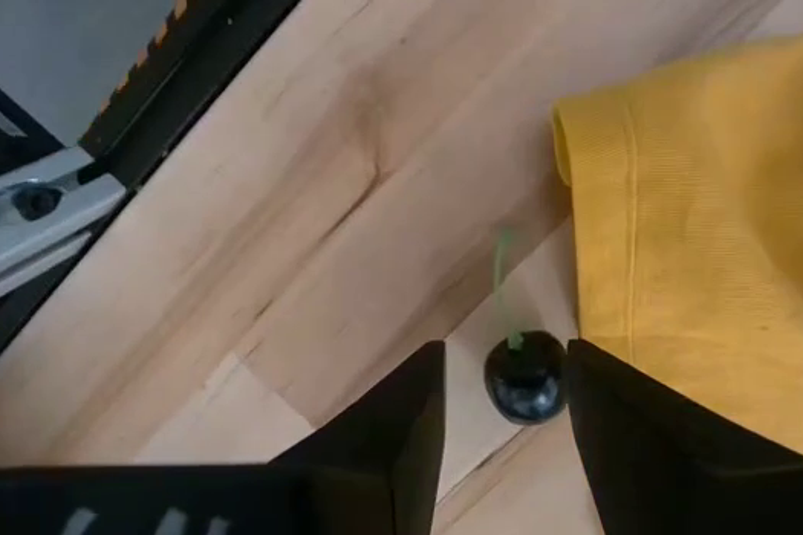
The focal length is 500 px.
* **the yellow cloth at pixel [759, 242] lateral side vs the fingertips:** Right
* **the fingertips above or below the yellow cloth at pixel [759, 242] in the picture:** Below
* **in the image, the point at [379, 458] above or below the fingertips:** Below
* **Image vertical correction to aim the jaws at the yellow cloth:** Up
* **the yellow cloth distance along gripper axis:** 22 millimeters
